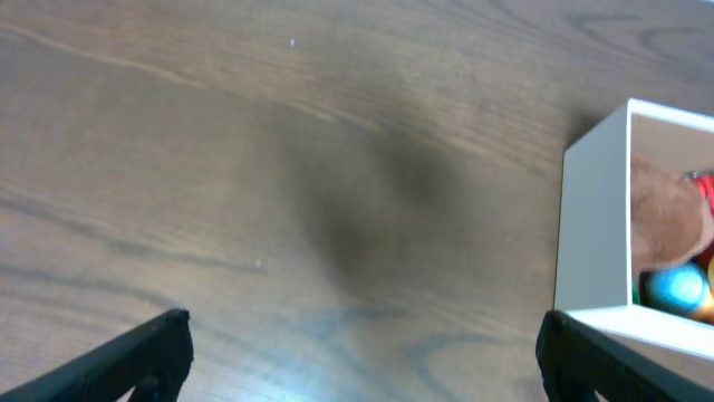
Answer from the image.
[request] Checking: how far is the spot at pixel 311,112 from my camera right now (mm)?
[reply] 417 mm.
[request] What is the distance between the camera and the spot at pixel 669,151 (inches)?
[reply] 14.1 in.
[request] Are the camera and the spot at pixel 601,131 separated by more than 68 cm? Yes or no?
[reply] No.
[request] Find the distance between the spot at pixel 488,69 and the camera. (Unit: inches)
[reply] 17.7 in.
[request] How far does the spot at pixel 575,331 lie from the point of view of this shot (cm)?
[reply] 8.4 cm.
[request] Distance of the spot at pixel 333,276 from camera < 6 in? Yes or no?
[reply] No.
